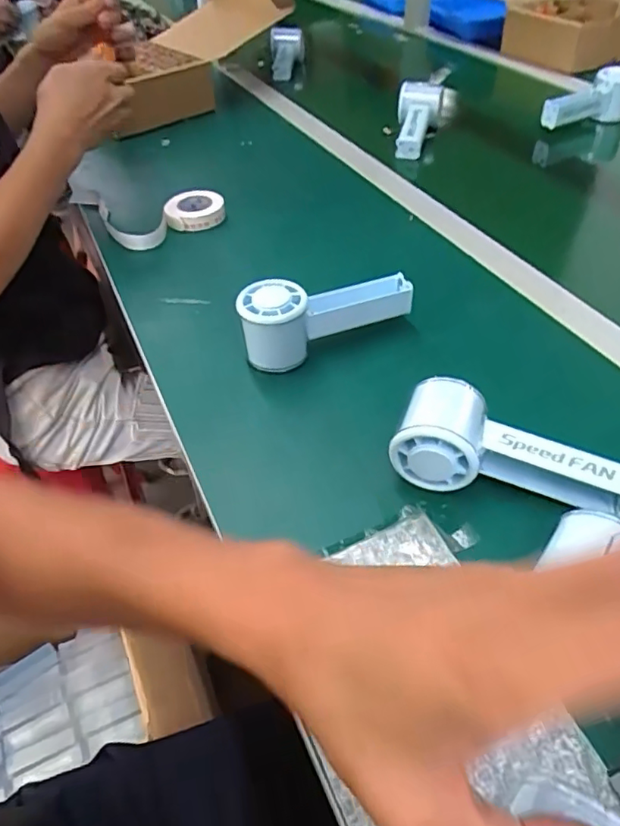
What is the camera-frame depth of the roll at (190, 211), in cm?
67.0
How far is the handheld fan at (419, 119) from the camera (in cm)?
81.6
